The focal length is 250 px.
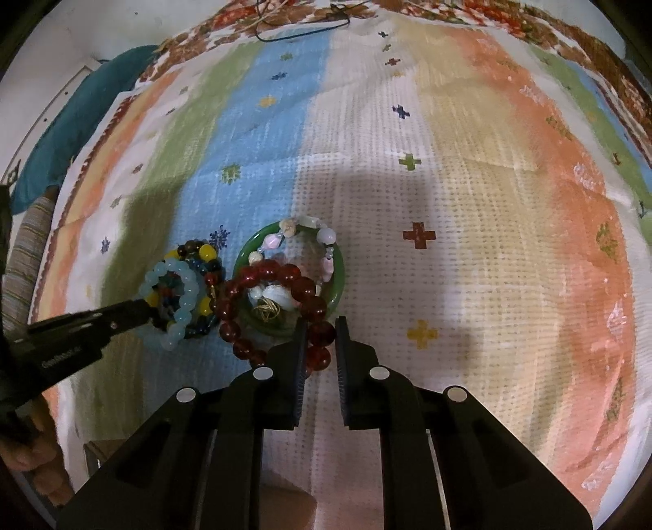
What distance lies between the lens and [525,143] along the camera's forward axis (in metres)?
0.147

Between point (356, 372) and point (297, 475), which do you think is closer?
point (356, 372)

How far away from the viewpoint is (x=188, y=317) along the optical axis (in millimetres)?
149

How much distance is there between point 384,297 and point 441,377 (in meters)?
0.055

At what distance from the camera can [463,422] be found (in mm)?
51

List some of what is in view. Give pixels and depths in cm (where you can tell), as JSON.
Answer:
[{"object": "teal cushion", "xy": [77, 122]}, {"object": "striped cloth", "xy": [468, 203], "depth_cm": 14.1}, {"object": "dark thin cord", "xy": [301, 34]}, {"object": "dark red bead bracelet", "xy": [267, 275]}, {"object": "green bangle", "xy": [335, 281]}]

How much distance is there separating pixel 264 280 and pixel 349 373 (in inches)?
3.19

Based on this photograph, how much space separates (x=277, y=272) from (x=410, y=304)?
7.5 centimetres

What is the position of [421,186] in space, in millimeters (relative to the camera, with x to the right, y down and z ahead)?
(64, -53, 152)

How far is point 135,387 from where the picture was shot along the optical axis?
5.68 inches

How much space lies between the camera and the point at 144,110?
0.329m

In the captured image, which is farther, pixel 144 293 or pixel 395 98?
pixel 395 98

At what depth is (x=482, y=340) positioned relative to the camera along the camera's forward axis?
0.374 ft

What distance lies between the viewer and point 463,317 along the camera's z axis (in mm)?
121

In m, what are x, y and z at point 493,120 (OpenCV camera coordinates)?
(0.152, -0.133, 0.160)

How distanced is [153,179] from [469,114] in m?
0.333

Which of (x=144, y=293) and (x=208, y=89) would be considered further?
(x=208, y=89)

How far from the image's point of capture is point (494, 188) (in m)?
0.140
